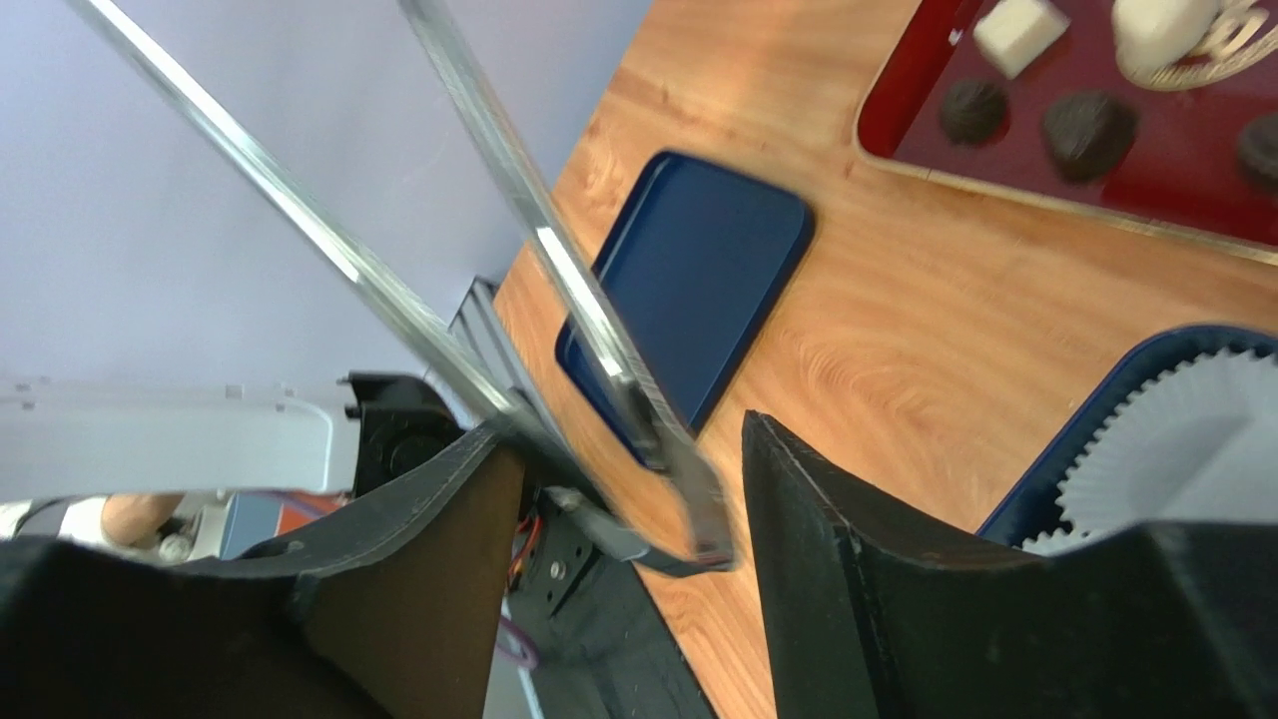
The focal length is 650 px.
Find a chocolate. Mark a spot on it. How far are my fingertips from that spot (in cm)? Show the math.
Where the fingertips would meet: pixel (627, 431), depth: about 14.9 cm
Chocolate: pixel (1089, 121), depth: about 23.8 cm
Ahead = object depth - fingertip depth = 23.8 - 14.9 = 8.9 cm
Right of the fingertips: about 17.2 cm
Down from the fingertips: about -10.5 cm
Distance = sqrt(ahead^2 + right^2 + down^2) = sqrt(8.9^2 + 17.2^2 + (-10.5)^2) = 22.0 cm
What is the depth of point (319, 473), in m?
0.38
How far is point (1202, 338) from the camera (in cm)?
16.6
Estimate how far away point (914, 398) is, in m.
0.28
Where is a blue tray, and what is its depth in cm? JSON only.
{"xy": [1026, 515], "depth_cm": 18.9}
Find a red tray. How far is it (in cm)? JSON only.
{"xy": [1178, 191], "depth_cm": 22.3}
